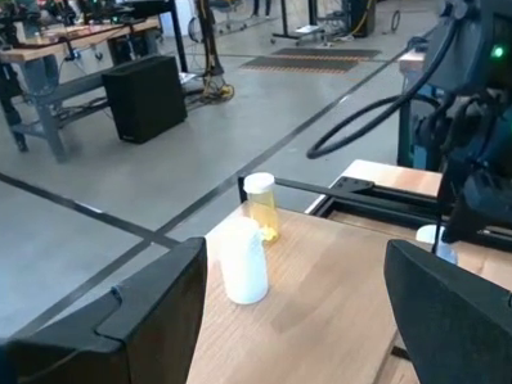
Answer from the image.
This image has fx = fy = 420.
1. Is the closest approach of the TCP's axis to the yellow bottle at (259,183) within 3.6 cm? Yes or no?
no
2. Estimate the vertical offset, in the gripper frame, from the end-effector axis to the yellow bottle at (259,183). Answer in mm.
down: 64 mm
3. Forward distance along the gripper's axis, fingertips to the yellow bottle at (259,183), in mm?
~244 mm
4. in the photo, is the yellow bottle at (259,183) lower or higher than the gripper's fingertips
higher
